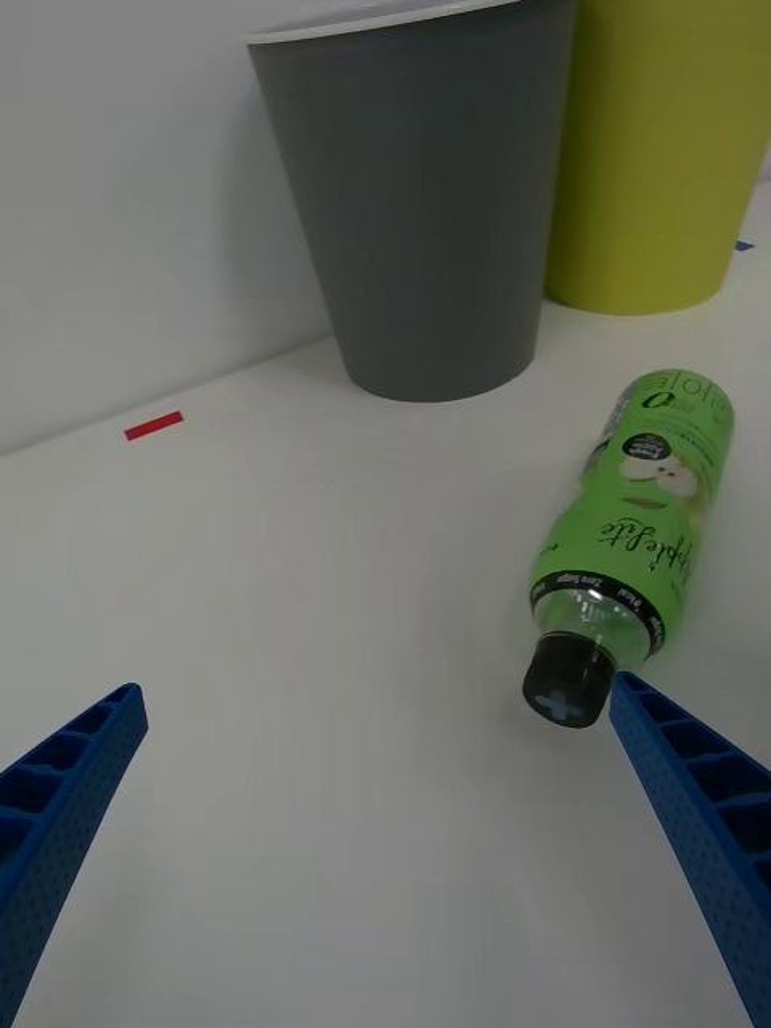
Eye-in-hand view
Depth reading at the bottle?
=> 24.4 centimeters
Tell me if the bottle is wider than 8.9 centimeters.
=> Nope
